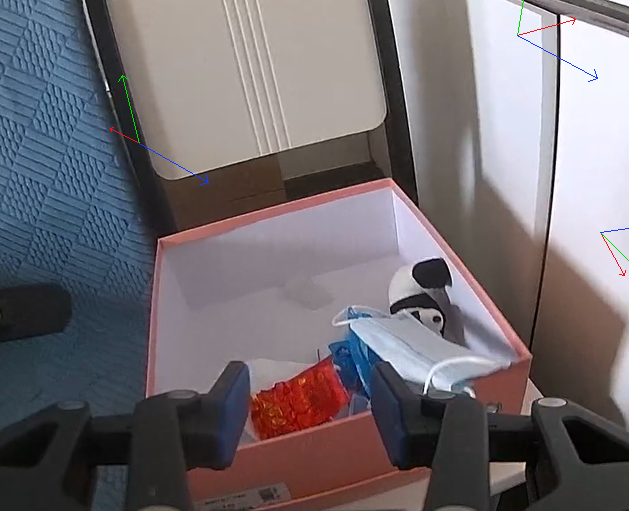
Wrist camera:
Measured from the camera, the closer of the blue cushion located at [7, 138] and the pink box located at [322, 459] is the pink box.
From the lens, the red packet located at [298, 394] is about 46.5 cm away.
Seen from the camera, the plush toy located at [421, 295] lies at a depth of 51.4 cm.
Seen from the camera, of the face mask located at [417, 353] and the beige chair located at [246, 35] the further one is the beige chair.
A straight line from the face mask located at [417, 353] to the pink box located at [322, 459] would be 10.9 cm long.
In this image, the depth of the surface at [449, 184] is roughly 86.8 cm.
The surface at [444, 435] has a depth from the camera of 8.0 cm.
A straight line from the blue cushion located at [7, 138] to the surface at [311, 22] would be 39.4 cm long.
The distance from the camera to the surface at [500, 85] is 55.0 cm.
